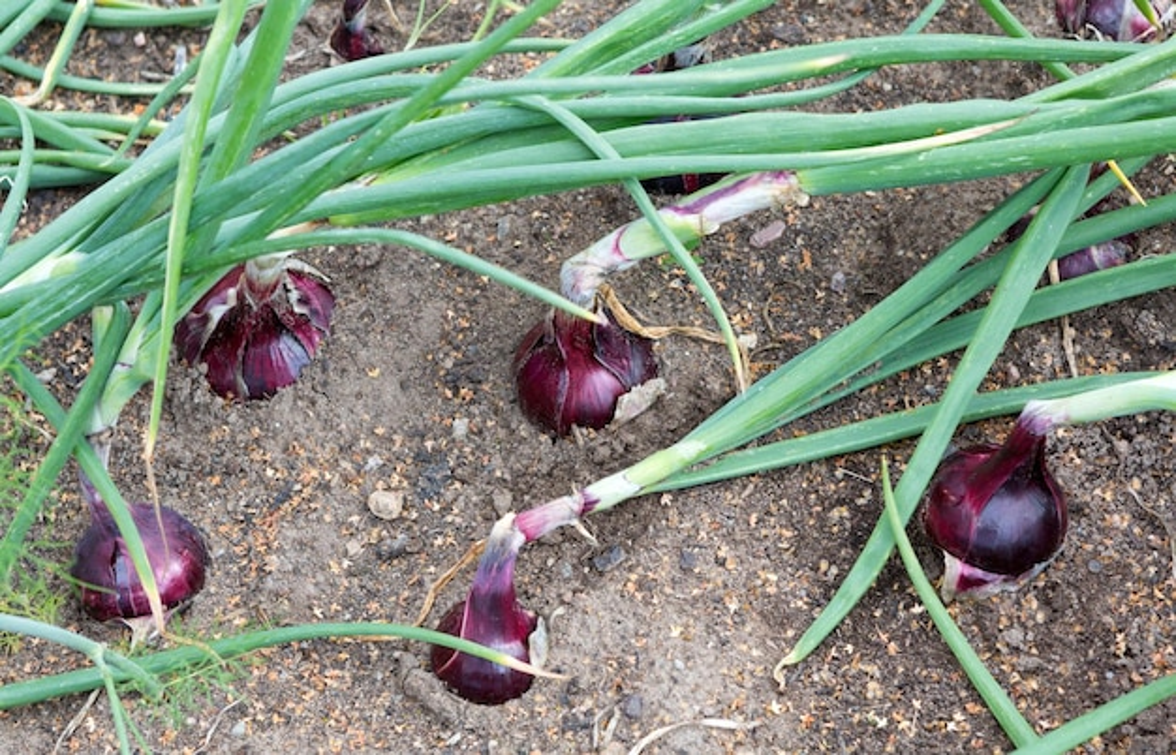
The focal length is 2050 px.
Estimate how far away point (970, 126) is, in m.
0.98
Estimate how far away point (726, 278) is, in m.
1.17
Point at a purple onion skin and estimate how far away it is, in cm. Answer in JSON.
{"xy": [996, 511], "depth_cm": 101.1}
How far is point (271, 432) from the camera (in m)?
1.12
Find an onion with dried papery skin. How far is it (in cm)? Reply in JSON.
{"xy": [489, 628], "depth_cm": 101.2}
